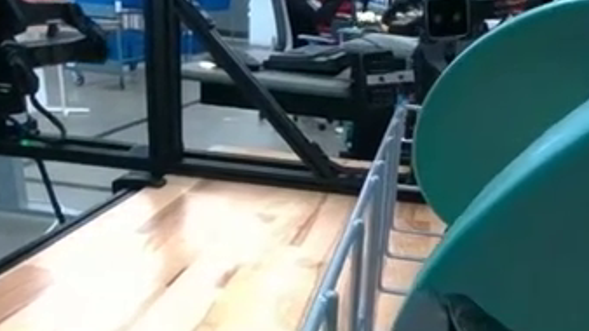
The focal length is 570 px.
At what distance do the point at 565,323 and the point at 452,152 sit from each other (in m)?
0.300

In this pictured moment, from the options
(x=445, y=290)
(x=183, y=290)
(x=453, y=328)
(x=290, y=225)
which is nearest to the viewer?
(x=453, y=328)

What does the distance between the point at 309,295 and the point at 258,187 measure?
1.022 feet

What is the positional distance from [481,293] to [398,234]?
0.529 meters

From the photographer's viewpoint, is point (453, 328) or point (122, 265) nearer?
point (453, 328)

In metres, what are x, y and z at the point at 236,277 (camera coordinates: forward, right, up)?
(0.534, -0.052, -0.105)

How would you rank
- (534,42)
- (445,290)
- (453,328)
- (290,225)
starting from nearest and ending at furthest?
1. (453,328)
2. (445,290)
3. (534,42)
4. (290,225)

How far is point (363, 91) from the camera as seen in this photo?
607mm

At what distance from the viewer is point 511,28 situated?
0.332 meters

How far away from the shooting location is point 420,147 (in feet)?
1.345

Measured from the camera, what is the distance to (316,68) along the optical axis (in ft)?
4.121

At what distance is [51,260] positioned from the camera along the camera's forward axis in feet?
1.824

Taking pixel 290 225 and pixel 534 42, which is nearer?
pixel 534 42

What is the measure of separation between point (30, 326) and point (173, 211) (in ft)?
0.856

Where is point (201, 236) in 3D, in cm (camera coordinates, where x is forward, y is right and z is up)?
(62.7, -9.7, -7.7)

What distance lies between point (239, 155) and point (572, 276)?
791 mm

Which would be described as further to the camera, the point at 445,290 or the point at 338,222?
the point at 338,222

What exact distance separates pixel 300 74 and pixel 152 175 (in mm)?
524

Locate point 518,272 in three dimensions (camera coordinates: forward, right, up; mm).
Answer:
(104, 44, -21)

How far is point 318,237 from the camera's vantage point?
0.631 meters

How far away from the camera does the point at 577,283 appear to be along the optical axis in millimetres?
111

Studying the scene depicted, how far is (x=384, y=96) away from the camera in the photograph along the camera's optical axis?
609 mm

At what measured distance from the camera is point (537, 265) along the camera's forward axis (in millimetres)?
105
